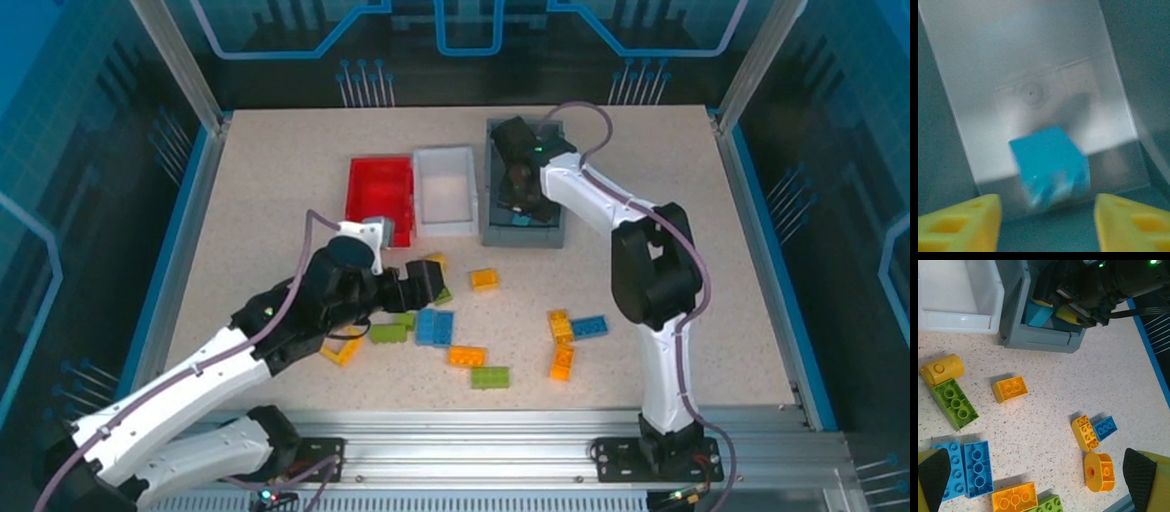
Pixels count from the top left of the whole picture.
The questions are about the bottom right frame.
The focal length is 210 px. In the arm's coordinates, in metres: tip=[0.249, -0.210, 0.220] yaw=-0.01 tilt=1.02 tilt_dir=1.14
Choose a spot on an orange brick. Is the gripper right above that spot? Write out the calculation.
Orange brick: at (1013, 498)
Going straight down, the gripper lands at: (944, 469)
Gap right in the picture ≈ 0.090 m
Gap up in the picture ≈ -0.033 m
Picture right, in the arm's axes = (cos(yaw), sin(yaw)) = (cos(-0.01), sin(-0.01)) = (1.000, -0.010)
Picture up, in the arm's axes = (-sin(yaw), cos(yaw)) = (0.010, 1.000)
Move = gap right × picture right + gap up × picture up = 0.090 × (1.000, -0.010) + (-0.033) × (0.010, 1.000) = (0.090, -0.034) m
Target = tip + move = (0.249, -0.210) + (0.090, -0.034) = (0.339, -0.244) m
Distance to move = √(0.090² + (-0.034)²) = 0.096 m
Lined up (within 0.02 m)? 0.096 ≥ 0.02, so no
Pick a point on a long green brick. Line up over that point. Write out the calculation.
Long green brick: at (953, 402)
Going straight down, the gripper lands at: (944, 469)
Gap right in the picture ≈ -0.006 m (measured parallel to the ground, though from here the point appears right of the landing spot)
Gap up in the picture ≈ 0.082 m
Picture right, in the arm's axes = (cos(yaw), sin(yaw)) = (cos(-0.01), sin(-0.01)) = (1.000, -0.010)
Picture up, in the arm's axes = (-sin(yaw), cos(yaw)) = (0.010, 1.000)
Move = gap right × picture right + gap up × picture up = -0.006 × (1.000, -0.010) + 0.082 × (0.010, 1.000) = (-0.005, 0.082) m
Target = tip + move = (0.249, -0.210) + (-0.005, 0.082) = (0.244, -0.128) m
Distance to move = √((-0.005)² + 0.082²) = 0.082 m
Already lined up (within 0.02 m)? 0.082 ≥ 0.02, so no
